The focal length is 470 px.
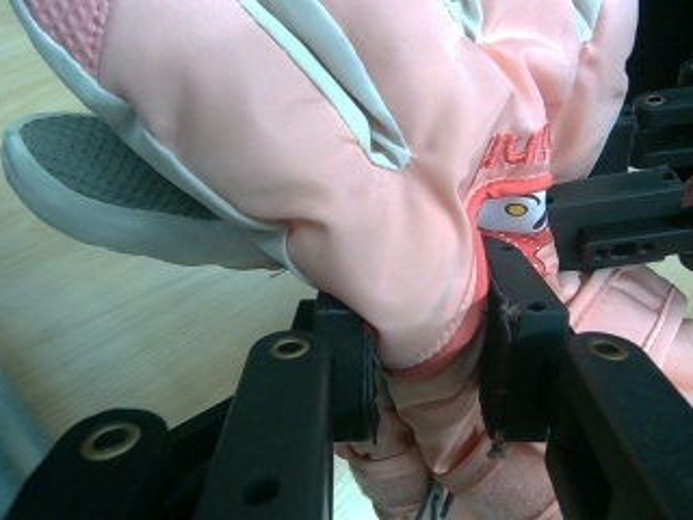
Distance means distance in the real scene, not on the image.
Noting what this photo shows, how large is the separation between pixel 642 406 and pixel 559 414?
0.02 meters

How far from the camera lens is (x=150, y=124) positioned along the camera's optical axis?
2.96 inches

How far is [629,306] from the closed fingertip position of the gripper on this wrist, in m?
0.06

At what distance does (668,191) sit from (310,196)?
9.0cm

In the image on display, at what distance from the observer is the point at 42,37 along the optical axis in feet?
0.24

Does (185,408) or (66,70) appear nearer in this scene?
(66,70)

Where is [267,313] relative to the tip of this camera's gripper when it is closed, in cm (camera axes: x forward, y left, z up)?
(16.8, 6.3, -2.4)

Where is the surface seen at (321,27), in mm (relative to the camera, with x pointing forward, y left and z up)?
(74, 4, 36)

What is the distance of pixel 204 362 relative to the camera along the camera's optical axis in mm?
259

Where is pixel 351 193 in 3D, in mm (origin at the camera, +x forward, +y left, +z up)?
(79, -1, 11)

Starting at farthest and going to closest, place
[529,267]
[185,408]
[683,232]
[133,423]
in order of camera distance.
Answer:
[185,408]
[683,232]
[529,267]
[133,423]

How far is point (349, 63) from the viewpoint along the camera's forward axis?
7.6 centimetres

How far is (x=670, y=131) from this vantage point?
131 mm

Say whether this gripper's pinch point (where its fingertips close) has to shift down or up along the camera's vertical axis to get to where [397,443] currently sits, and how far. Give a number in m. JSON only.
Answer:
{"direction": "down", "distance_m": 0.036}

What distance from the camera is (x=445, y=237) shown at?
0.08 meters

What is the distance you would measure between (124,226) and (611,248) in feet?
0.35

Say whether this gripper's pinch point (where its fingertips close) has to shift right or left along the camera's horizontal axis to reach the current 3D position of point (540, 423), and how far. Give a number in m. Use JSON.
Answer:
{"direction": "right", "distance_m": 0.017}

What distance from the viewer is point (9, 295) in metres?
0.24

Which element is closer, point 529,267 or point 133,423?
point 133,423

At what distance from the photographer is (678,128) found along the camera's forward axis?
130 millimetres

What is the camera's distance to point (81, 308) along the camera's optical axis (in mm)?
252

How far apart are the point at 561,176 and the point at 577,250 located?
0.071 feet

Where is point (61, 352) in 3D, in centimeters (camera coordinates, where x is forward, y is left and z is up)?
(24.1, 14.1, -4.6)

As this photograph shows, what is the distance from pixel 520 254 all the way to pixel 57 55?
0.09 meters

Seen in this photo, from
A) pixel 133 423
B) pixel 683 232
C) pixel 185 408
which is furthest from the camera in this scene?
pixel 185 408

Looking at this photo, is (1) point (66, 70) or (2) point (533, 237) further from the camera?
(2) point (533, 237)

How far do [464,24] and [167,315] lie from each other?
227 millimetres
